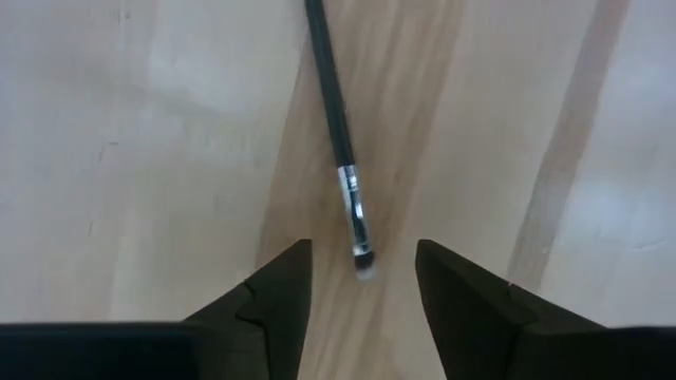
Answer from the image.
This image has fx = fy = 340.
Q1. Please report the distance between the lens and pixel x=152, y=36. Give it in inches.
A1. 4 inches.

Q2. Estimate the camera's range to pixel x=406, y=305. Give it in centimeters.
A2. 13 centimeters.

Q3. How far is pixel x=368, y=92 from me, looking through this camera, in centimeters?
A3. 11 centimeters.

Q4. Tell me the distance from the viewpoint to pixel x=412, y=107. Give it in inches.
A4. 4 inches.

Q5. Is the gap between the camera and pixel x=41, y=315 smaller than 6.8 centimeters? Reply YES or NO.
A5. NO.

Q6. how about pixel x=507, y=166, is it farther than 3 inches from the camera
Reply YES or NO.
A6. YES.

